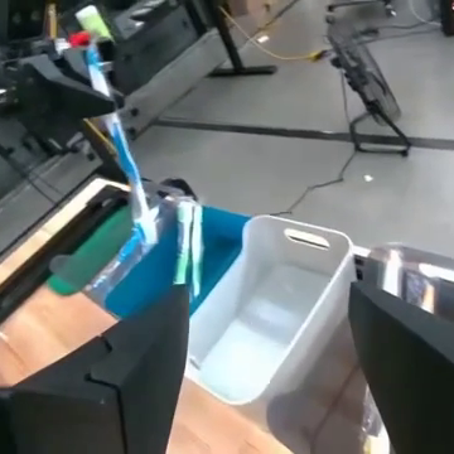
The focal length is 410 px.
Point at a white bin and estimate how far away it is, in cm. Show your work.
Position in the image: (267, 317)
Edges: (219, 398), (320, 227)
Apparent span = √((320 - 219)² + (398 - 227)²) = 199 px
True span ≈ 20.9 cm
Depth = focal length · true span / apparent span = 410 · 20.9 / 199 = 43.1 cm
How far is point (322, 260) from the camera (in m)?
0.463
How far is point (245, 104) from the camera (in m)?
3.131
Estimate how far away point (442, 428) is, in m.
0.067
